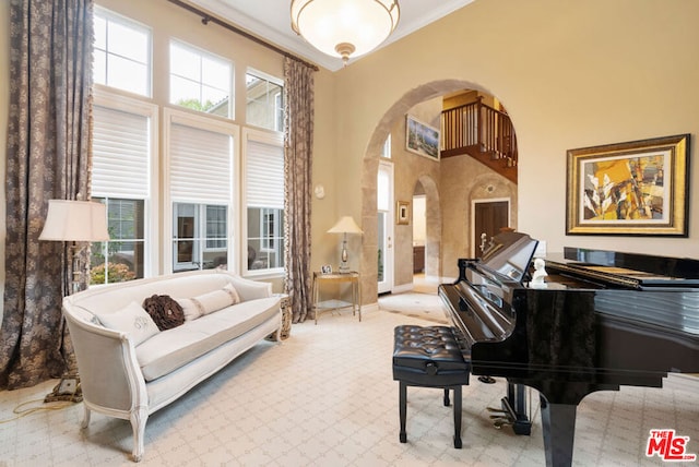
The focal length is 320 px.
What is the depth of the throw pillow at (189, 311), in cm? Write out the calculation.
Opposite edges: (183, 298), (195, 319)
True size ≈ 22.5 cm
Size in the image = √((195 - 183)² + (319 - 298)²) = 24 px
Distance from the camera = focal length · true size / size in the image = 320 · 22.5 / 24 = 300.0 cm
